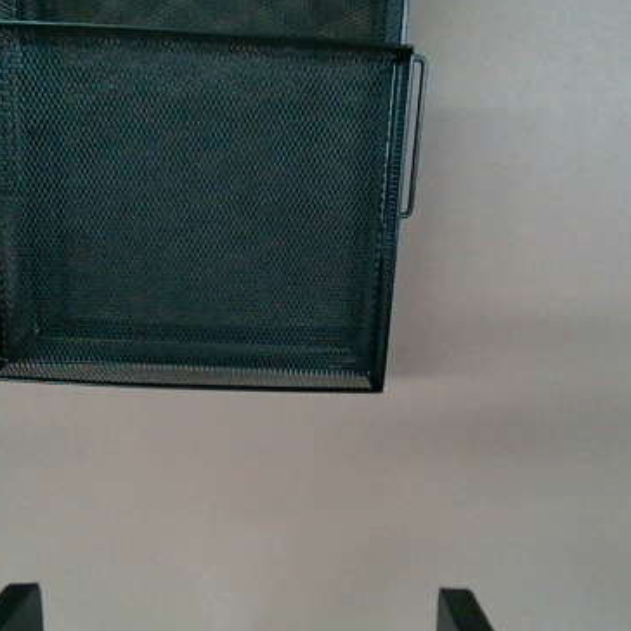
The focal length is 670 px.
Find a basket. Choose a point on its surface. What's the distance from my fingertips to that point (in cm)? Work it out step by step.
Where the fingertips would meet: pixel (246, 604), depth ≈ 16.4 cm
Basket: pixel (188, 200), depth ≈ 44.5 cm
Forward = object depth − fingertip depth = 44.5 − 16.4 = 28.1 cm
Right of the fingertips ≈ -5.7 cm
Down from the fingertips ≈ -16.6 cm
Straight-line distance = √(forward² + right² + down²) = √(28.1² + (-5.7)² + (-16.6)²) = 33.1 cm
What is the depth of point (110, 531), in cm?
60.9
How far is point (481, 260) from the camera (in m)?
0.549
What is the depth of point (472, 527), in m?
0.621
